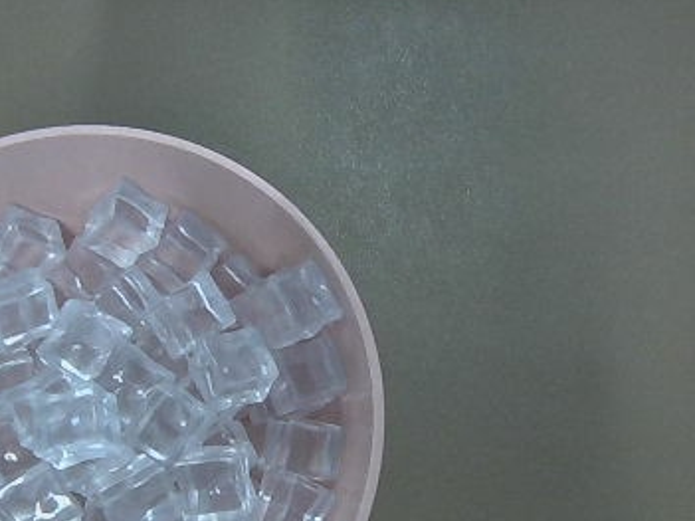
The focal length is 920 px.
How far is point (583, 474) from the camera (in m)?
0.379
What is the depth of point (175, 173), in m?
0.325
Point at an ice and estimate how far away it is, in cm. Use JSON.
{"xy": [26, 242], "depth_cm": 33.8}
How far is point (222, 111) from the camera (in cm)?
41.8
